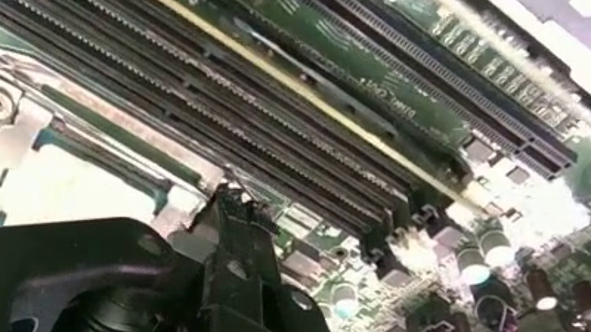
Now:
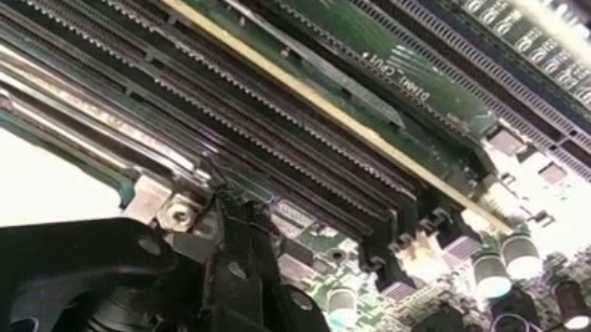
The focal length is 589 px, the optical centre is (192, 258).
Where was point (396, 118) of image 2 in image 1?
[391, 129]
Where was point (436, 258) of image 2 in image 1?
[426, 249]
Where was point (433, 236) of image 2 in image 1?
[423, 230]
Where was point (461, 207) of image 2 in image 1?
[446, 200]
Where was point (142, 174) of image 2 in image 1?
[174, 184]
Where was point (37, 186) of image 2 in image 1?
[82, 196]
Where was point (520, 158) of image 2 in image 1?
[491, 163]
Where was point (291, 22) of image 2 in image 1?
[303, 54]
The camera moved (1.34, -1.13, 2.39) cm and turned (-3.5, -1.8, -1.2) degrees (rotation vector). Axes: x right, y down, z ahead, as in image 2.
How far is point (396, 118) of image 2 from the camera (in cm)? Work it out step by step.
Same point in image 1: (391, 129)
Lens distortion: small
Corrected for the turn = (391, 129) rotated by (3.5, 1.8, 1.2) degrees = (418, 94)
Parallax in y = 94 - 118 = -24 px
Pixels from centre = 94 - 258 = -164 px
Depth = (focal length × move down - pixels from centre × move ahead) / parallax = (589 × (-1.13) - (-164) × 2.39) / (-24) = (-665.57 - (-391.96)) / (-24) = -273.61 / (-24) = 11.4 cm
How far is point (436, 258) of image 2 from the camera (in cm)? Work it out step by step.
Same point in image 1: (426, 249)
Lens distortion: small
Corrected for the turn = (426, 249) rotated by (3.5, 1.8, 1.2) degrees = (449, 218)
Parallax in y = 218 - 258 = -40 px
Pixels from centre = 218 - 258 = -40 px
Depth = (focal length × move down - pixels from centre × move ahead) / parallax = (589 × (-1.13) - (-40) × 2.39) / (-40) = (-665.57 - (-95.6)) / (-40) = -569.97 / (-40) = 14.2 cm
